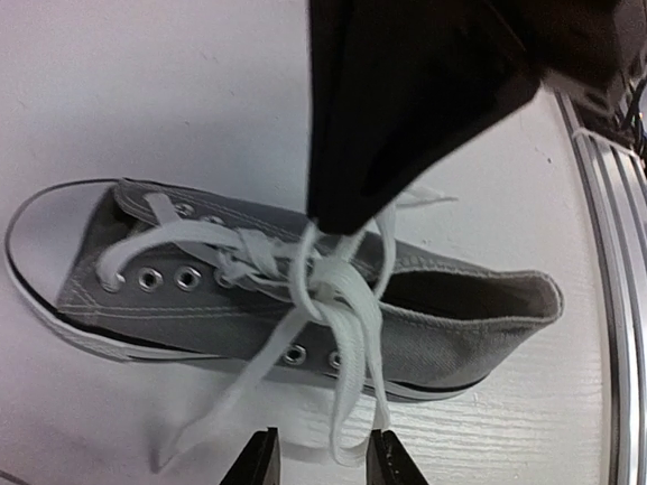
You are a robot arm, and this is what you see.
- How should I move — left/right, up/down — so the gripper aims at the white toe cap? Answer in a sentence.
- Slide 12.8cm to the left and 3.3cm up.
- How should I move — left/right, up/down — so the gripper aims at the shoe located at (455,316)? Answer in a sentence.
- Slide 4.9cm to the right and 0.4cm up.
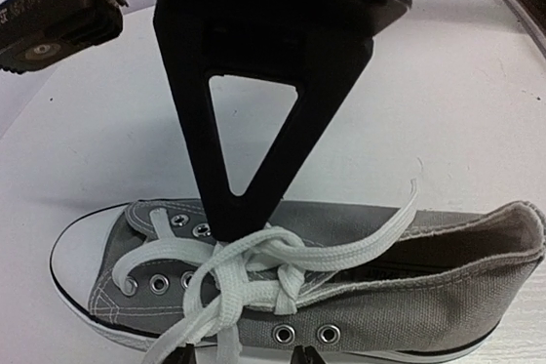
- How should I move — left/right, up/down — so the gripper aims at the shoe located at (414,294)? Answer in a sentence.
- Slide 5.9cm to the right and 0.9cm up.
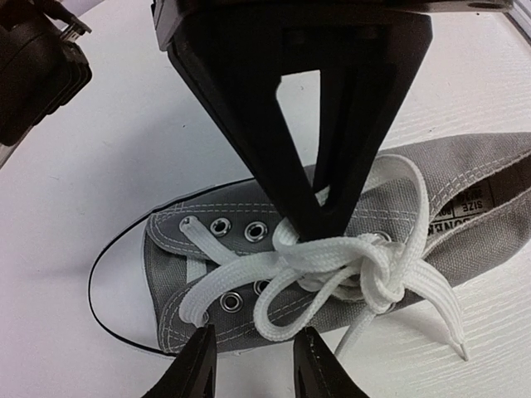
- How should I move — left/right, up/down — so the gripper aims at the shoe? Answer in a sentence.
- Slide 1.8cm to the left and 1.7cm up.
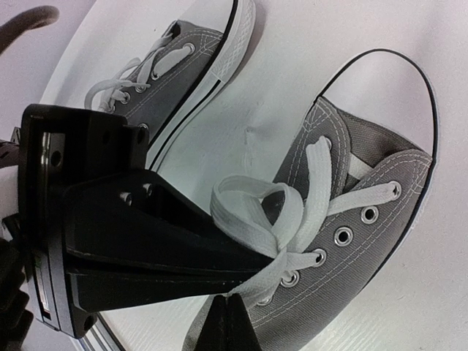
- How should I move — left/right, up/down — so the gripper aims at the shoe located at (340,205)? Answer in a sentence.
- Slide 4.8cm to the right and 2.9cm up.
